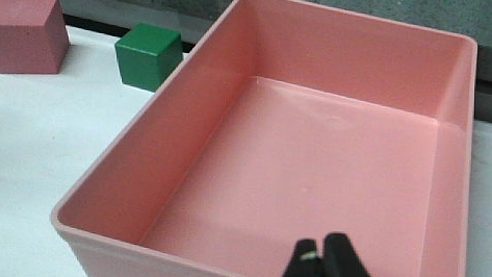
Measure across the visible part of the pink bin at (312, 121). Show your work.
Physical span ~ 25.1 cm
Edges: (98, 159), (469, 179)
Apparent span = sqrt((469 - 98)**2 + (179 - 159)**2) = 372 px
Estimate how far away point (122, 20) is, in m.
0.601
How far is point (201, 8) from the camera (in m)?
0.561
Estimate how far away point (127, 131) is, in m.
0.355
